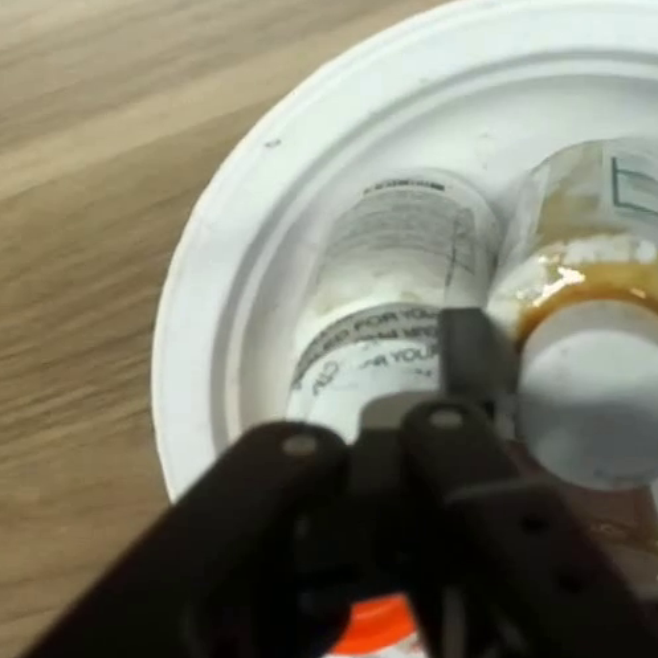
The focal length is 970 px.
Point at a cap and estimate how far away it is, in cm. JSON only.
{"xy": [609, 407], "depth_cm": 15.2}
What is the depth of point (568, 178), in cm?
20.7
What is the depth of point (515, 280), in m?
0.166
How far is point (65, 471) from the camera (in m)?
0.285
